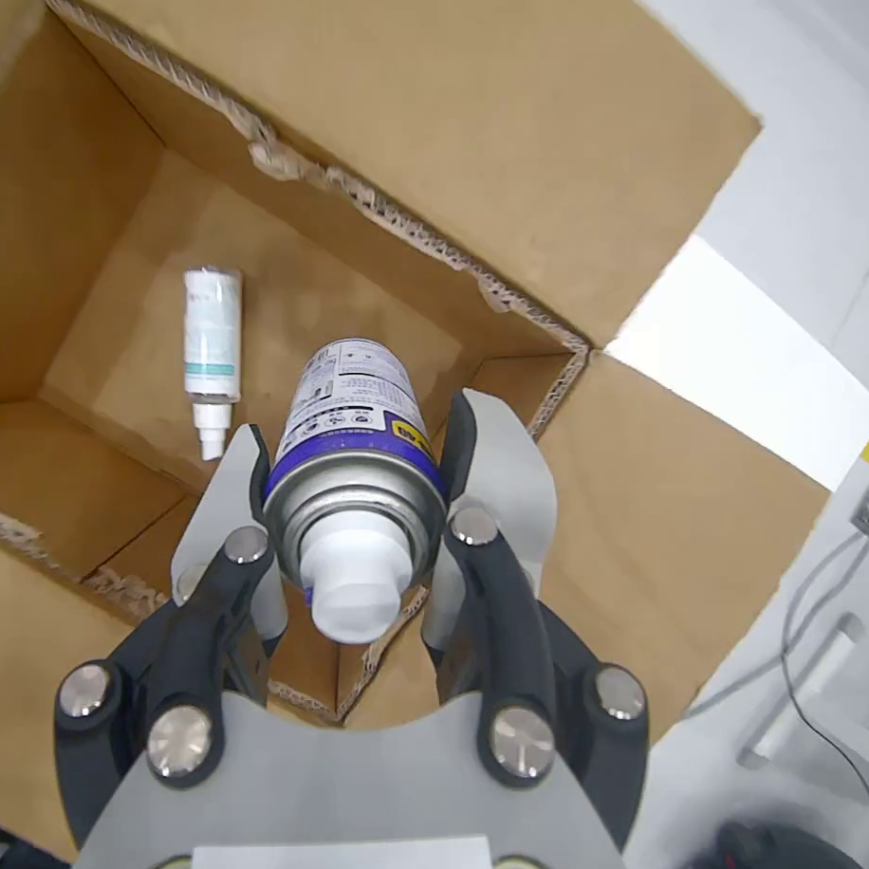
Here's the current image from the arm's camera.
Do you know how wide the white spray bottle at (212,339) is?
Approx. 38 mm.
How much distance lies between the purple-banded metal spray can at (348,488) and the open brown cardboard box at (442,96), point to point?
Approx. 182 mm.
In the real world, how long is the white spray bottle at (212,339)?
Approx. 138 mm.
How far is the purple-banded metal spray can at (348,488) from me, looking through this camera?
Approx. 95 mm.
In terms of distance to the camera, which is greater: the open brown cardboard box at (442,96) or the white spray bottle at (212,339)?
The white spray bottle.
